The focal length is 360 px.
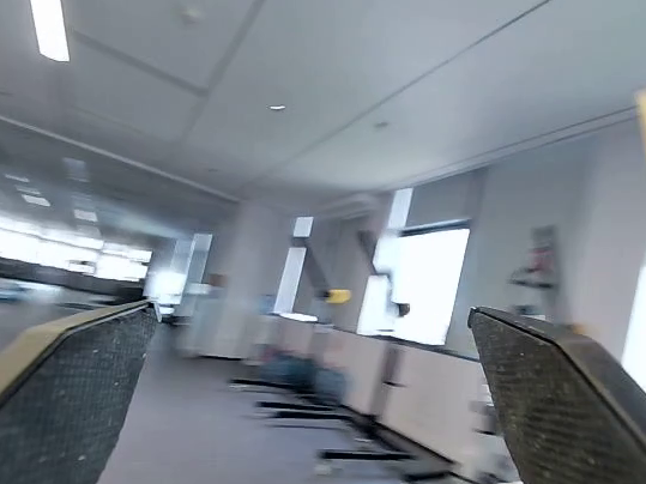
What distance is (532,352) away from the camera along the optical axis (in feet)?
0.226

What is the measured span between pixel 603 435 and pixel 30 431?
0.092 metres

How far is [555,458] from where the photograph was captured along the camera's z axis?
61 mm

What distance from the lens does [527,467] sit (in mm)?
71

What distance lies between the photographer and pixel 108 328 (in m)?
0.076

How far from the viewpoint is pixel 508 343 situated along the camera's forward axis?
0.079 meters

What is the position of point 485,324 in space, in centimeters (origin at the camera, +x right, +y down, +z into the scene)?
(4.0, 2.0, 8.7)

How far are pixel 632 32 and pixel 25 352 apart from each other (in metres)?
2.425

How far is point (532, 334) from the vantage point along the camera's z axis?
70 millimetres

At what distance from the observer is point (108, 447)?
0.080 m

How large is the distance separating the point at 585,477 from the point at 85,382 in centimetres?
9.2

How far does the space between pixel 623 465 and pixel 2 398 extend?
9.1cm

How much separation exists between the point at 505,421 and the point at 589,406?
31mm

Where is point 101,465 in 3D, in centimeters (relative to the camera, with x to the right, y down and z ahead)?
(-5.1, 5.1, 7.8)

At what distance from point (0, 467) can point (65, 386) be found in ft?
0.050

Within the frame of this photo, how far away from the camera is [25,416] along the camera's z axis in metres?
0.058

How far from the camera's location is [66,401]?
0.218 feet

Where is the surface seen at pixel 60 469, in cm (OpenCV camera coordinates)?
(-5.1, 4.4, 6.7)
